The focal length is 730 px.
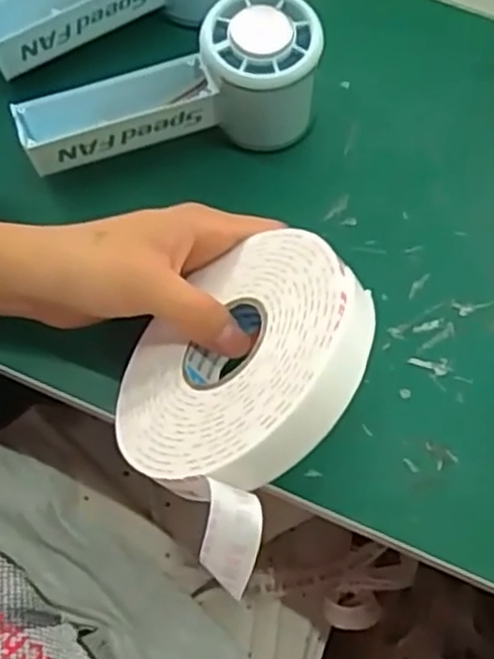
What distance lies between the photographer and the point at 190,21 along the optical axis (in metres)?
0.426

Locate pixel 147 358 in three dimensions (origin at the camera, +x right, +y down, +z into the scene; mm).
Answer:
(-43, 13, 321)

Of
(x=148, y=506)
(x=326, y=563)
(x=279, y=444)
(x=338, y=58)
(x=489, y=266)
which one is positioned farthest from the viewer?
(x=326, y=563)

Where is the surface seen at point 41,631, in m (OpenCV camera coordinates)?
(-0.078, 0.116, 0.283)

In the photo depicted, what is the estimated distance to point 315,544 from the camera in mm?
568

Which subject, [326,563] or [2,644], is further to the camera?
[326,563]

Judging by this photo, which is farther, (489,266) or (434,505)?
(489,266)

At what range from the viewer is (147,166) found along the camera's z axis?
15.72 inches

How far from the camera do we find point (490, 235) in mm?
379

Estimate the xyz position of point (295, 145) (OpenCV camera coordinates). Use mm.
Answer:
(26, -97, 395)

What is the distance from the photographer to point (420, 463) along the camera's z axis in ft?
1.106

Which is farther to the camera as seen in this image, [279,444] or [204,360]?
[204,360]

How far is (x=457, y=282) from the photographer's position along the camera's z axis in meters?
0.369

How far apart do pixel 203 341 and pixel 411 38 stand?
237mm

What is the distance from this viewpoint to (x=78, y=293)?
303 millimetres

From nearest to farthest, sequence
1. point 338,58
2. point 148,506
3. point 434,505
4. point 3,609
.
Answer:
1. point 3,609
2. point 434,505
3. point 338,58
4. point 148,506

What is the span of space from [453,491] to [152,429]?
14.4 cm

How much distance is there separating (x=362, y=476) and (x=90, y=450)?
0.793 ft

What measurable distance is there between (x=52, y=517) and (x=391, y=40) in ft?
1.169

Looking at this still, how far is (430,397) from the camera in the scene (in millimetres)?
349

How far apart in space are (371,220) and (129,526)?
0.259 metres

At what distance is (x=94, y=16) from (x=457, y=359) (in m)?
0.259

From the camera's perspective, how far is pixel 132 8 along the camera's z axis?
406mm
